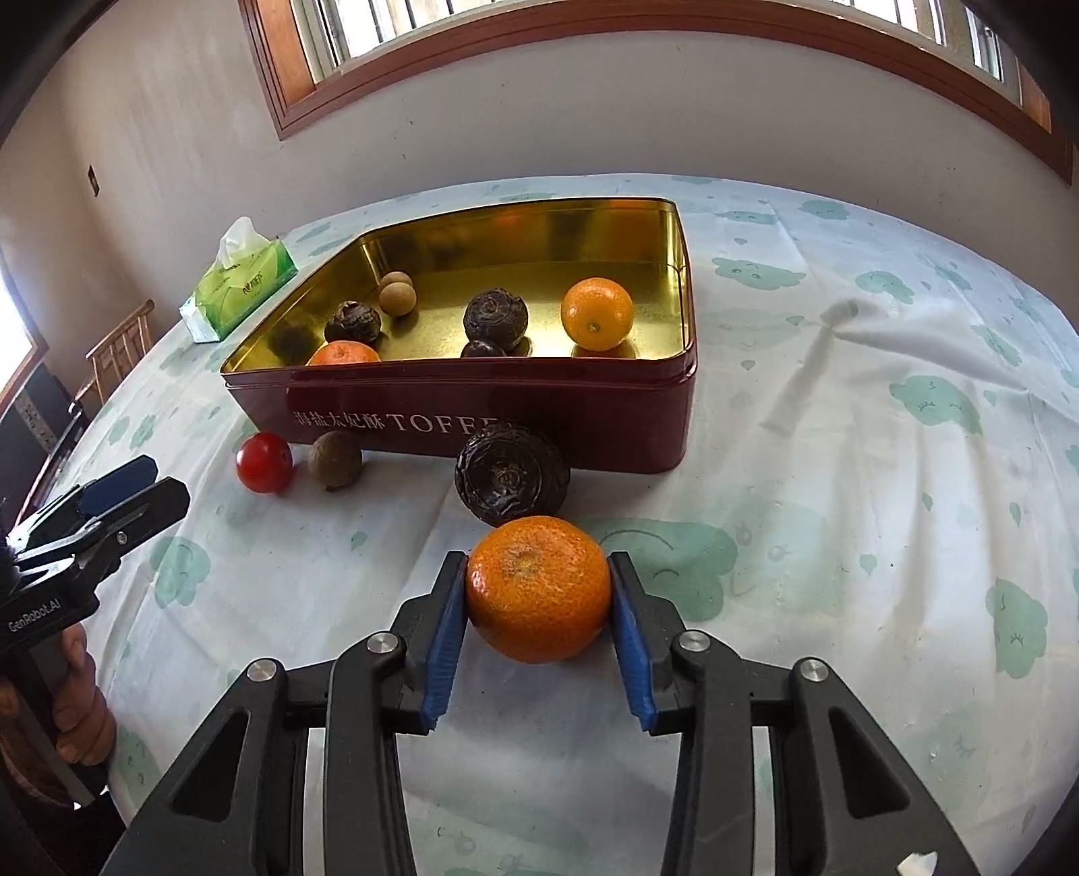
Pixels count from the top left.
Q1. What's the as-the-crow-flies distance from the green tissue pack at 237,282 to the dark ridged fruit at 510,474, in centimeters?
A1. 43.0 cm

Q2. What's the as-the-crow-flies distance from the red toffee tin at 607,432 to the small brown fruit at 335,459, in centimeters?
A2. 11.3 cm

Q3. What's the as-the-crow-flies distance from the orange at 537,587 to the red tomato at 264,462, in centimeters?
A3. 15.0 cm

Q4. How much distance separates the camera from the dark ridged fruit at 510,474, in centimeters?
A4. 13.2 cm

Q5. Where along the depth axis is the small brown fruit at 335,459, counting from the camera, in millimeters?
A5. 163 mm

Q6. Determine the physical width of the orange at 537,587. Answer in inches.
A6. 1.5 in

